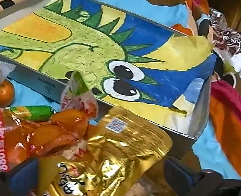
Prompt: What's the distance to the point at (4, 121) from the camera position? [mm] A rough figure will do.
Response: I'd estimate 171 mm.

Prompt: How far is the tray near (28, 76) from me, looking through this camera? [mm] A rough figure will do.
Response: About 240 mm.

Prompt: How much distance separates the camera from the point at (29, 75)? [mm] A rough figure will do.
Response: 239 mm from the camera.

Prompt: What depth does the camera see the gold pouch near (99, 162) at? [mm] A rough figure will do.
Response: Maybe 149 mm.

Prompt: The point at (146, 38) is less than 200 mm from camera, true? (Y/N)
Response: N

